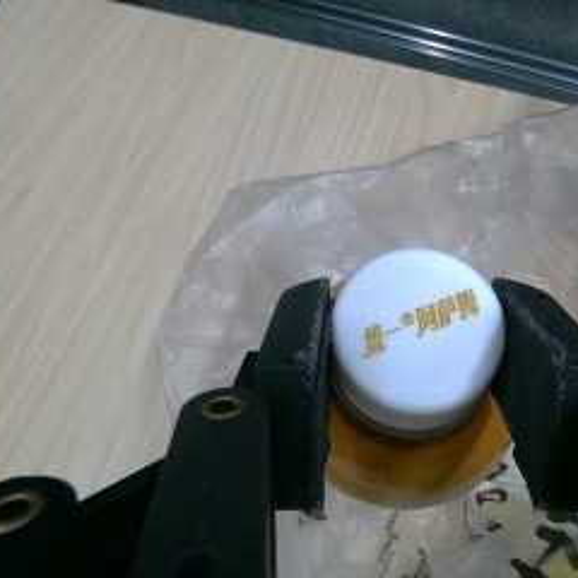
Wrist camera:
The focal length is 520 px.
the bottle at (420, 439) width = 27 mm
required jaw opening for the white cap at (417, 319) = 30 mm
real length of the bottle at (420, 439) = 50 mm
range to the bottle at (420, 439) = 96 mm
